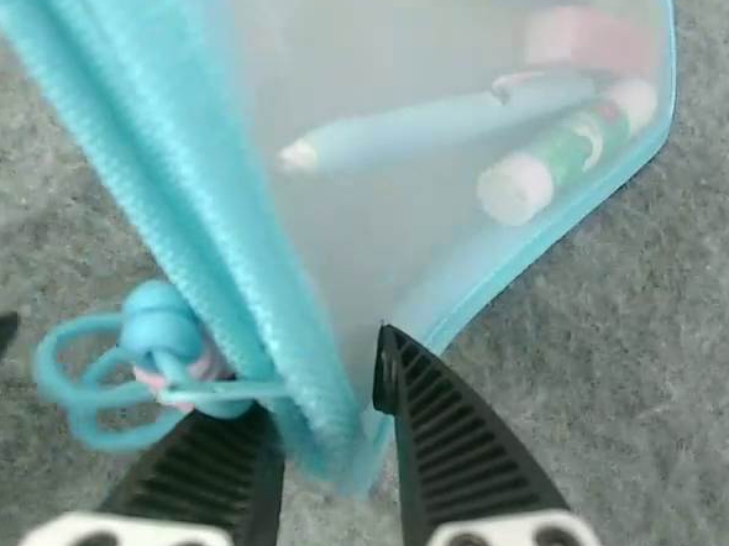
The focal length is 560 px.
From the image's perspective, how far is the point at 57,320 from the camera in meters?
0.20

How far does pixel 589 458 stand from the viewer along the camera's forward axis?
0.706ft

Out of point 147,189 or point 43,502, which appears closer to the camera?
point 147,189

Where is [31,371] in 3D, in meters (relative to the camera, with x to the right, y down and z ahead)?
(-0.117, 0.035, 0.202)

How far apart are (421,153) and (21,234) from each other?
14.3 cm

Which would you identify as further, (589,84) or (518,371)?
(518,371)

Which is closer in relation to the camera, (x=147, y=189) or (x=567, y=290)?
(x=147, y=189)

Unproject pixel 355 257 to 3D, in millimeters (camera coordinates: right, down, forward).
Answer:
(-3, -5, 166)

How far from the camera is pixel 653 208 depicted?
0.718 ft

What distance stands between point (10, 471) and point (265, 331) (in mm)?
169

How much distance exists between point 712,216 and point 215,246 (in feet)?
0.71

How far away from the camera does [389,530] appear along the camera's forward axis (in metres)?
0.21

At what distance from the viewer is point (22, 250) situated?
0.20 m

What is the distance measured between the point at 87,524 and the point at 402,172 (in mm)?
132

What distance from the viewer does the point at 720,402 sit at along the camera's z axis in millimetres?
219

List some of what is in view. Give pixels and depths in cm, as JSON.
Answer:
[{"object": "stationery", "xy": [549, 168], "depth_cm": 17.3}]

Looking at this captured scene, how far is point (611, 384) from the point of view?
0.22 m

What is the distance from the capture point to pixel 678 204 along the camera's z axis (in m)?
0.22
